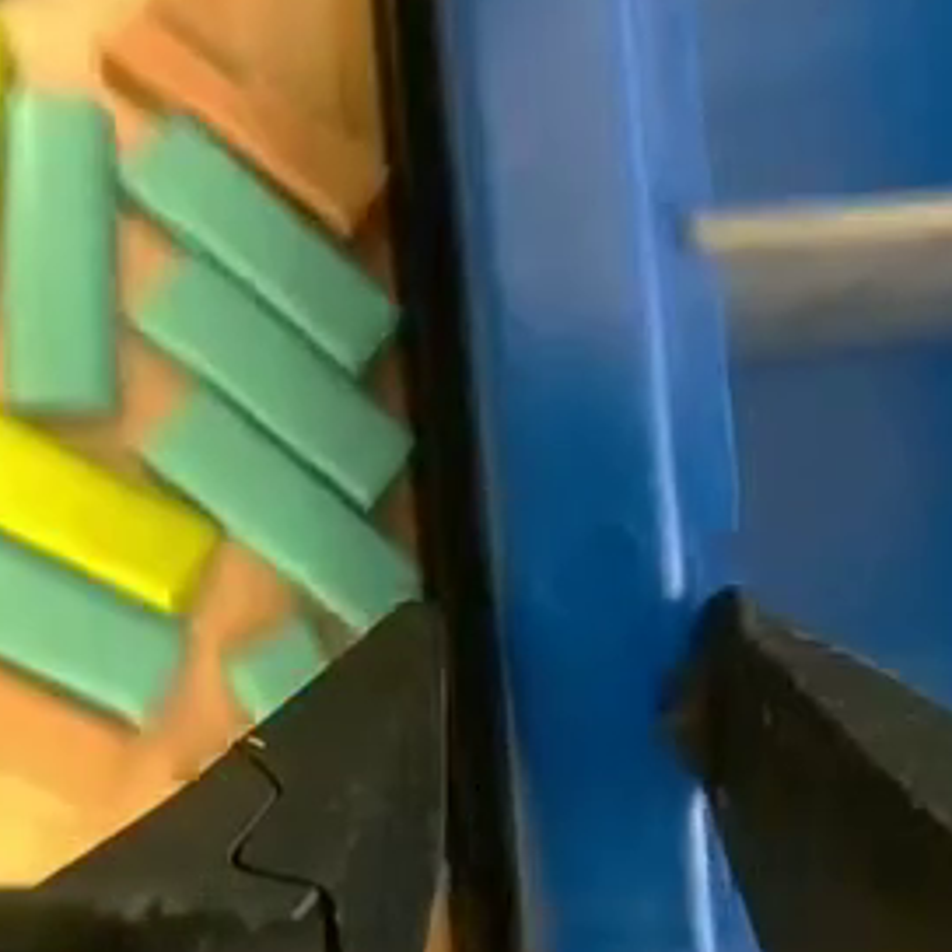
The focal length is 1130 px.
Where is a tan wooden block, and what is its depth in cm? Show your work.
Pixel: (327, 173)
Opposite edges: (123, 29), (372, 206)
Apparent size = √((372 − 123)² + (206 − 29)²) = 305 px
True size ≈ 7.6 cm
Depth = focal length × true size / apparent size = 1130 × 7.6 / 305 = 28.2 cm
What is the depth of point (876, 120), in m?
0.31
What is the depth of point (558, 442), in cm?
10.7
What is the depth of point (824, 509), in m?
0.30
